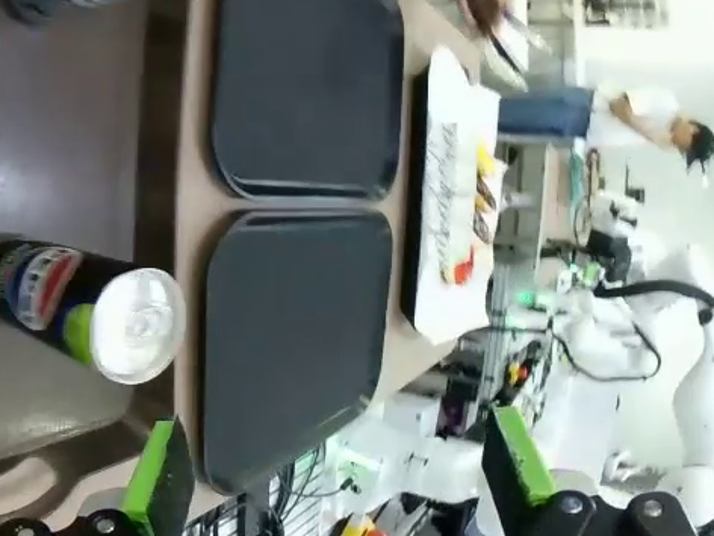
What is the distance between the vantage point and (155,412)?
1.204 feet

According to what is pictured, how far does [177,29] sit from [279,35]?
5.68 inches

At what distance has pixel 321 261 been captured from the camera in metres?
0.576

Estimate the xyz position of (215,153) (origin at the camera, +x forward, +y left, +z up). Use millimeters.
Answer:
(407, 108, 88)

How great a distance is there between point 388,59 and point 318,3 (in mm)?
162

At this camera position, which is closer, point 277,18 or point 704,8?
point 277,18

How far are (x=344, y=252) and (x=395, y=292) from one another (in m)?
0.182

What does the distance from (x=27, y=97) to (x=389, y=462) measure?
2.947 ft

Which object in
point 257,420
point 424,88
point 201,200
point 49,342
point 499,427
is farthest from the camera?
point 424,88

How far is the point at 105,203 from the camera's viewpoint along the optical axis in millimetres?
327

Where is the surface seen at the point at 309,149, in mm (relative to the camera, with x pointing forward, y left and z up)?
(525, 46, 116)

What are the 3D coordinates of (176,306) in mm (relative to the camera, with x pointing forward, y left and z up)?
(238, 81, -18)

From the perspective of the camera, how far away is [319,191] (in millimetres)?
555

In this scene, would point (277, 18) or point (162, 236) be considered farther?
point (277, 18)

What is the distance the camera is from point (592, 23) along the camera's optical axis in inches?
169.82

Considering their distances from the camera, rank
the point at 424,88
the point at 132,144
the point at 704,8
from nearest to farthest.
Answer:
the point at 132,144, the point at 424,88, the point at 704,8

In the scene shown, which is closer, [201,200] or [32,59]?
[32,59]

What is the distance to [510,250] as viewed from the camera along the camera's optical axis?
2.880 m

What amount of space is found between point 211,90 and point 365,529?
1003 millimetres

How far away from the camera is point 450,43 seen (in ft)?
2.802

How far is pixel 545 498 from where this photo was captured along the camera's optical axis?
0.096m

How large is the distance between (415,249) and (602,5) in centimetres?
454.1

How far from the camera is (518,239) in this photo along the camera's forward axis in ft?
9.327
